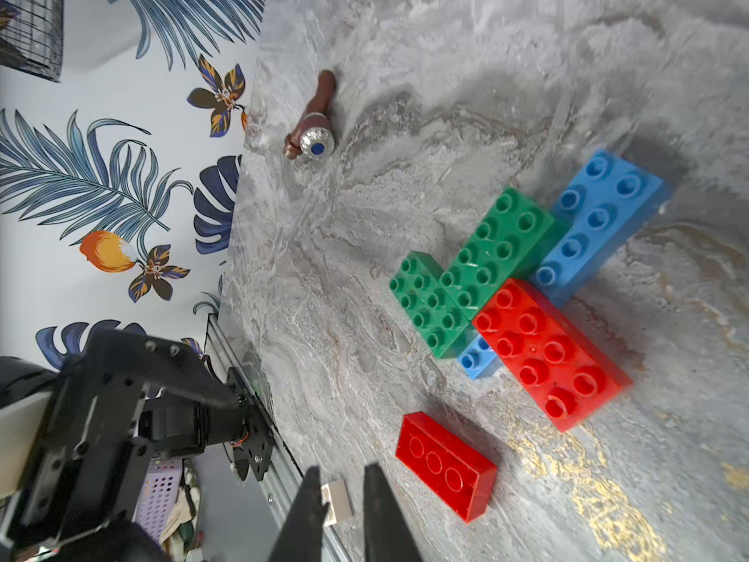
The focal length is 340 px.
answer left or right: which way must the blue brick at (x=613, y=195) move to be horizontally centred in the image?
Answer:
left
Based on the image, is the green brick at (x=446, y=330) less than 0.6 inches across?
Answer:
no
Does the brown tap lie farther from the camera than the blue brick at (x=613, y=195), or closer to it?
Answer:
farther
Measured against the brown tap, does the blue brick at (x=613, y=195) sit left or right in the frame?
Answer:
right
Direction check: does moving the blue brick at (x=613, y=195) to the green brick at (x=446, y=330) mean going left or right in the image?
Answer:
left
